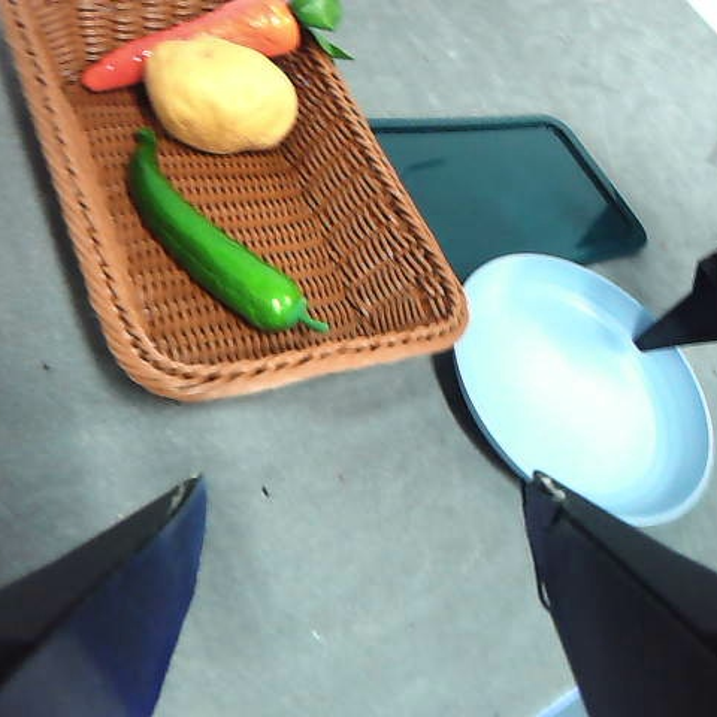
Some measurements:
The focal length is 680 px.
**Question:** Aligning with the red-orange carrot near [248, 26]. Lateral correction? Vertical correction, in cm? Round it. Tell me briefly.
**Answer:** Adjust 7cm left and 12cm up.

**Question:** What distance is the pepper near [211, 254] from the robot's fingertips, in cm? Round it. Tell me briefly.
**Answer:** I'd put it at 25cm.

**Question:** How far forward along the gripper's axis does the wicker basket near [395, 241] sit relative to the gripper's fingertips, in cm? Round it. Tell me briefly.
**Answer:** Approximately 30cm.

